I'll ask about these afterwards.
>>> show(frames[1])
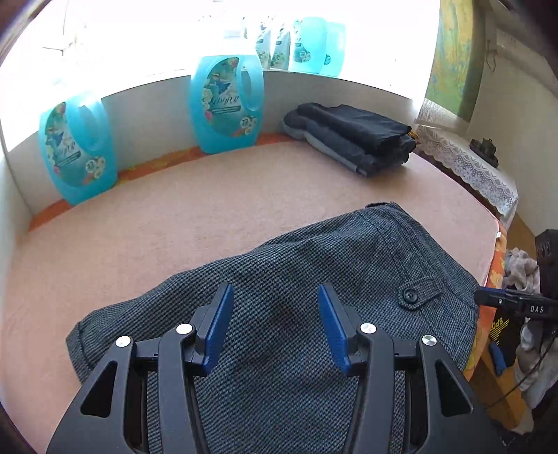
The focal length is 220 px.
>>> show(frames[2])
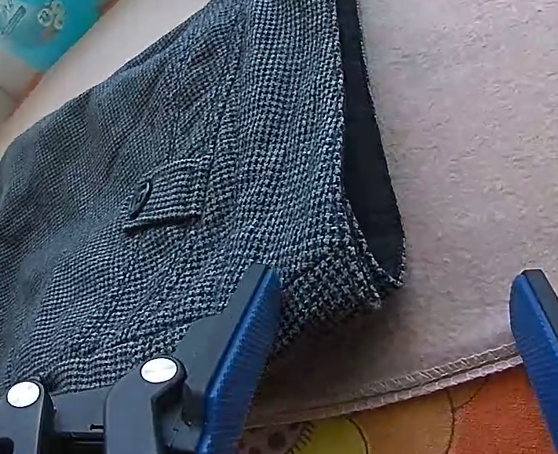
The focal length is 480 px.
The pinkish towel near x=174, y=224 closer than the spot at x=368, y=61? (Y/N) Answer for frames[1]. Y
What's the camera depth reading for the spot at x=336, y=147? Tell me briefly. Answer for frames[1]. About 0.379 meters from the camera.
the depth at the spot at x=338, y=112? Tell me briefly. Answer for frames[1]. About 0.440 meters.
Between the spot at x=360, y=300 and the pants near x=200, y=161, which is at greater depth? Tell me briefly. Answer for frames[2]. That would be the pants near x=200, y=161.
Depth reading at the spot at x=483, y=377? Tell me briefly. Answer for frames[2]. The camera is 0.114 meters from the spot at x=483, y=377.
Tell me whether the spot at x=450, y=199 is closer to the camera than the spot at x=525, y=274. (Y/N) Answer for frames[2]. N
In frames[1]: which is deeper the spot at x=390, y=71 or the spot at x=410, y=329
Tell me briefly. The more distant is the spot at x=390, y=71.
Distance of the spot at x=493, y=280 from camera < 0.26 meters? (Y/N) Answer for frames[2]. Y
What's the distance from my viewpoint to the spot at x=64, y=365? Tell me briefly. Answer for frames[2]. I'd estimate 0.154 meters.
